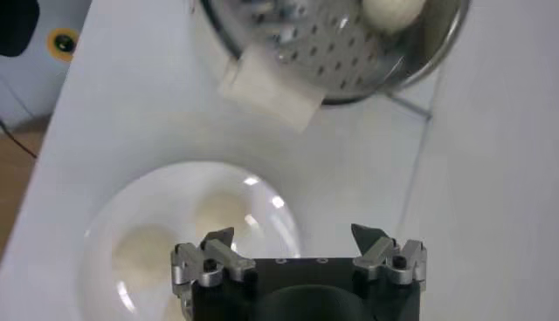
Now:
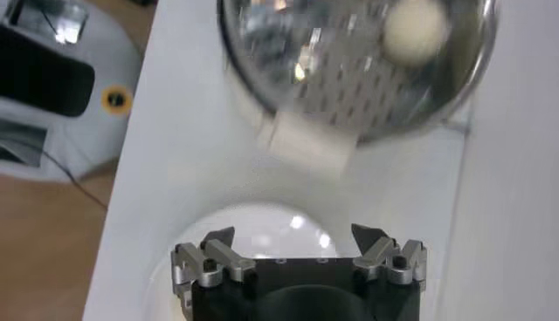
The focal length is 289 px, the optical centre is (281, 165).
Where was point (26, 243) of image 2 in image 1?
out of view
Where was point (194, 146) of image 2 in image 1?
[149, 95]
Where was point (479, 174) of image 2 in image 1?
[434, 158]
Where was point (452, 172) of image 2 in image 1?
[411, 154]
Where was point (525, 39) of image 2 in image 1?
[490, 33]
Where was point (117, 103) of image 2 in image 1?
[66, 48]
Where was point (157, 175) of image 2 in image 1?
[104, 121]
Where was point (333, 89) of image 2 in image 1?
[305, 43]
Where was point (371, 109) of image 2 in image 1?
[342, 71]
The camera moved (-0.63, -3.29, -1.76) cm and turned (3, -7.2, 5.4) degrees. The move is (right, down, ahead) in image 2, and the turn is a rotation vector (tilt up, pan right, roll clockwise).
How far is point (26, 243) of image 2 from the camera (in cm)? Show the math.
In image 1: out of view, so can't triangulate
Estimated depth: about 105.6 cm
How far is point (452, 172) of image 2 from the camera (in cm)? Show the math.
In image 1: (411, 154)
Lens distortion: small
Without the rotation = (411, 154) rotated by (-3, 7.2, -5.4) degrees = (456, 154)
Disparity in y = 154 - 172 = -18 px
Pixels from centre = 154 - 165 = -11 px
Depth = (focal length * move down - pixels from centre * move ahead) / disparity = (289 * (-3.29) - (-11) * (-1.76)) / (-18) = (-950.81 - 19.36) / (-18) = -970.17 / (-18) = 53.9 cm
